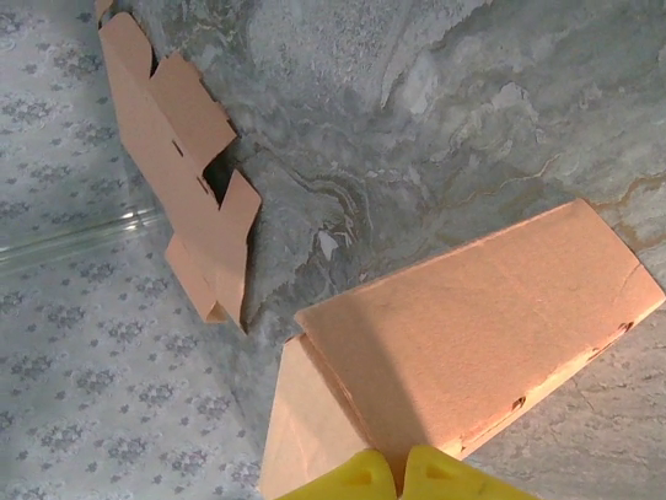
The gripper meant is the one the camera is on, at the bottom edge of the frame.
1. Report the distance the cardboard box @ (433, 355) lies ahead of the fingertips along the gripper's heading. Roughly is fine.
24 mm
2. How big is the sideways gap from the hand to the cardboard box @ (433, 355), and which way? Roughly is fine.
8 mm to the right
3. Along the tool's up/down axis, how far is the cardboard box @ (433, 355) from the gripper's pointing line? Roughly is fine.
13 mm up
